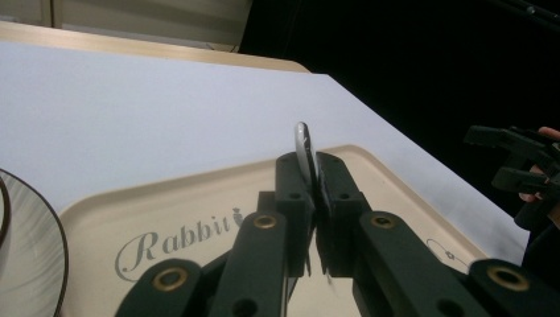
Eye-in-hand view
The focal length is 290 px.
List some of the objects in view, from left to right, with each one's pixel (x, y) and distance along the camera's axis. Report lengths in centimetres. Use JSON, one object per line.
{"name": "white plate", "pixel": [33, 281], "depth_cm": 13.8}
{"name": "beige tray", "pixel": [115, 237], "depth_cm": 18.6}

